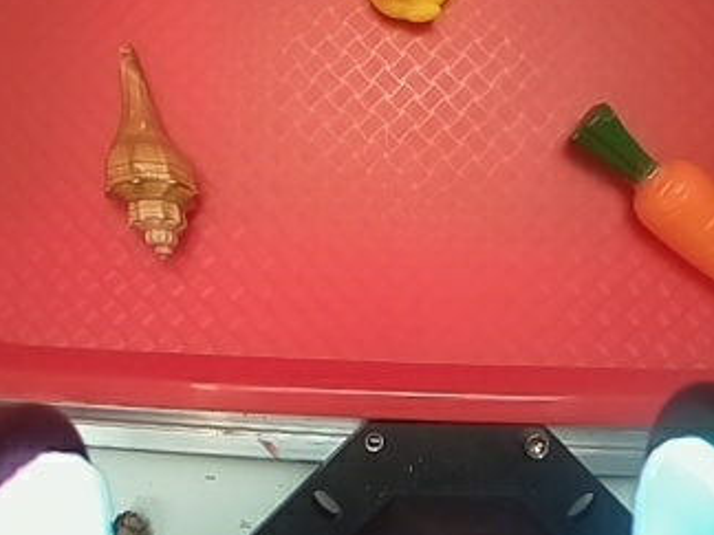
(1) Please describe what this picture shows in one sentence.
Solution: A brown spiral shell, an orange carrot with a green top and a partly visible yellow object rest on a red textured surface, with gripper parts visible along the lower edge.
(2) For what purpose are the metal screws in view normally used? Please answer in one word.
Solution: Fastening
(3) How far is it from the carrot at 706,223 over to the brown shell at 148,166?
Solution: 206 millimetres.
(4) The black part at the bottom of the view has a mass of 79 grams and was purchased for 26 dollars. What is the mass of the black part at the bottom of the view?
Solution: The black part has a mass of 79 grams.
